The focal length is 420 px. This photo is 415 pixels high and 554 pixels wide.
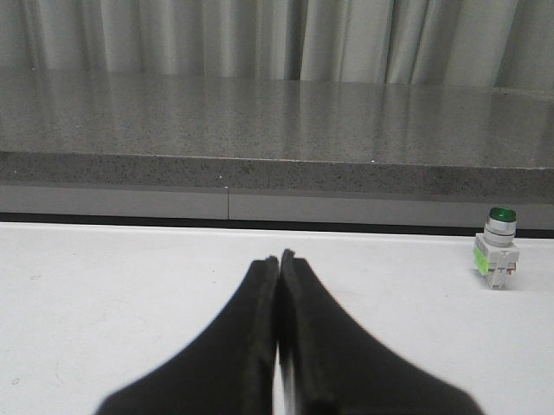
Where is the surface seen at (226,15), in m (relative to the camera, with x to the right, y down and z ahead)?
(-0.122, -0.411, 1.016)

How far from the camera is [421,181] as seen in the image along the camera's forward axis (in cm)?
51.2

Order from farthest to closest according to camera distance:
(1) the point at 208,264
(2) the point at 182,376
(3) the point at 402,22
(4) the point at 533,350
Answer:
1. (3) the point at 402,22
2. (1) the point at 208,264
3. (4) the point at 533,350
4. (2) the point at 182,376

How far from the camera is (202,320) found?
385 mm

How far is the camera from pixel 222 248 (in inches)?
19.68

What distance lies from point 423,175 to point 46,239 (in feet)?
1.488

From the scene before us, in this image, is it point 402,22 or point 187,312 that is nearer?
point 187,312

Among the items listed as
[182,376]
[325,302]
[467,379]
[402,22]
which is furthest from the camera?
[402,22]

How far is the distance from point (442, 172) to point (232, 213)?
26.4 centimetres

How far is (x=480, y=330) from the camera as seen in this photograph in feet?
1.265

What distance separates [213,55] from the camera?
108.1 centimetres

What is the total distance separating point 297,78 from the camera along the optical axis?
109.5 centimetres

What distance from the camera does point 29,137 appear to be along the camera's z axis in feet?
1.797

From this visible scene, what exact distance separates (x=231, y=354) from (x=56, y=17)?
118.4 cm

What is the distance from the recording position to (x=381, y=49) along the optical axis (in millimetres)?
1038

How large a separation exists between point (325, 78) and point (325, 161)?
0.650 metres

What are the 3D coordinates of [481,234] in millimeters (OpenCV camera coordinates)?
(214, 49, 450)

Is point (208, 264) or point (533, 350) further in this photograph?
point (208, 264)

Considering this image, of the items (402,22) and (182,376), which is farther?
(402,22)

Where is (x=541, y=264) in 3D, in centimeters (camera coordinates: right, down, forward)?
(30.2, 8.7, 49.1)

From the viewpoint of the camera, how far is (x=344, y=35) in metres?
1.044

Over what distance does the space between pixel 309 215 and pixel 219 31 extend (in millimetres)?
677

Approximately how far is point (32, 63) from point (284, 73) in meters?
0.649
